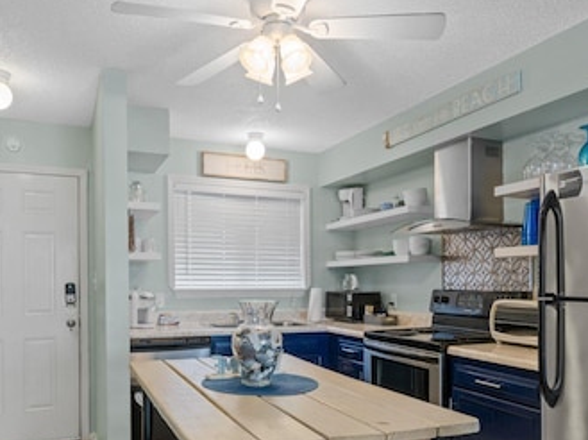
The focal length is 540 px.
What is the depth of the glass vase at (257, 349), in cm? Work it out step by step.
Edge pixels: (257, 300), (257, 387)
Real size ≈ 29.2 cm
Size in pixels = 387 - 300 = 87 px
Depth = focal length × real size / size in pixels = 540 × 29.2 / 87 = 181.2 cm
